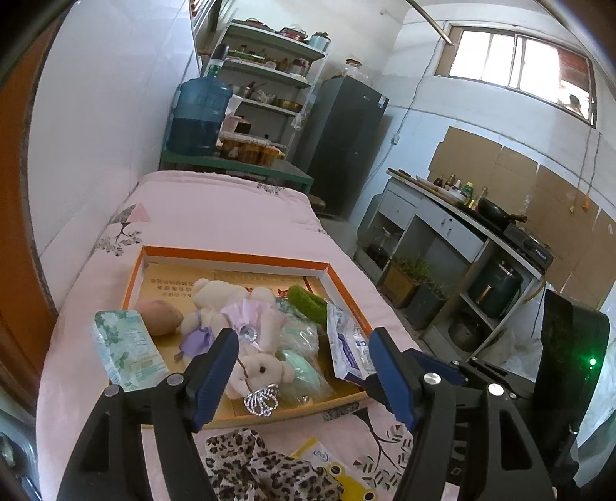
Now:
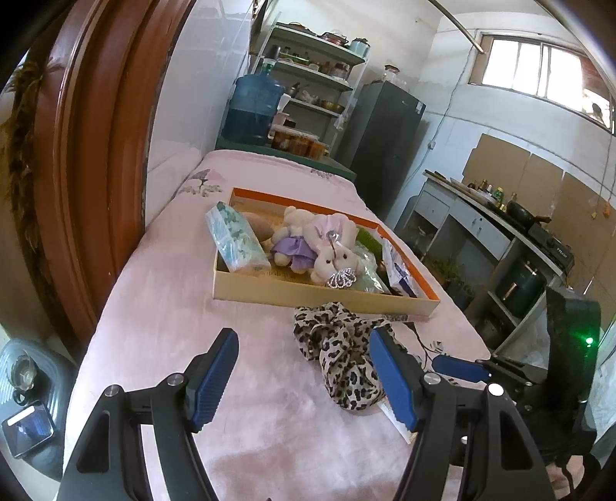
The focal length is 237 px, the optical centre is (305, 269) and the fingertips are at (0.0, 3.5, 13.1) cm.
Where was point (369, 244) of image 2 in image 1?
[309, 311]
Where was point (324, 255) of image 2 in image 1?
[235, 369]
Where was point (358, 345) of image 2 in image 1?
[278, 495]
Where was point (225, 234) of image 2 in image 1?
[108, 360]
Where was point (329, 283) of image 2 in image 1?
[246, 403]
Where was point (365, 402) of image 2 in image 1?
out of view
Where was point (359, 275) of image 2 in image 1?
[288, 384]
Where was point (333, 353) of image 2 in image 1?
out of view
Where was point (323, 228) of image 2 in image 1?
[237, 321]
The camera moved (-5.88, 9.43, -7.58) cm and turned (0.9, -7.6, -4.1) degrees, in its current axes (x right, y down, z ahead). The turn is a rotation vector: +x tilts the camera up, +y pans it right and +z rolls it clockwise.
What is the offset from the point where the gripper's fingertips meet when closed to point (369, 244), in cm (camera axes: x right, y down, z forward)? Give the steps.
In image 1: (309, 311)
Lens distortion: small
With the camera's turn undone = (309, 311) rotated by (-0.9, 7.6, 4.1) degrees = (338, 317)
Shift in y = 317 - 244 = 73 px
Pixels from centre = 317 - 269 = 48 px
Depth = (focal length * move down - pixels from centre * move ahead) / shift = (237 * 9.43 - 48 * (-7.58)) / 73 = (2234.91 - (-363.84)) / 73 = 2598.75 / 73 = 35.6 cm
Right of the camera: about 9.8 cm
Down from the camera: about -3.9 cm
Offset = (right, down, depth) - fingertips = (9.8, -3.9, 35.6) - (0.0, 3.5, 13.1) = (9.8, -7.4, 22.5) cm
Would the fingertips close on that exact spot? no
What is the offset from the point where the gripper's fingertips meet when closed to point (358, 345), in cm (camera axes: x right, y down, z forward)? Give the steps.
In image 1: (278, 495)
Lens distortion: too large to triangulate
Depth by eye: about 18.1 cm
Right of the camera: about 4.3 cm
Down from the camera: about 6.2 cm
Offset = (right, down, depth) - fingertips = (4.3, 6.2, 18.1) - (0.0, 3.5, 13.1) = (4.3, 2.7, 5.0) cm
Would the fingertips close on that exact spot? no
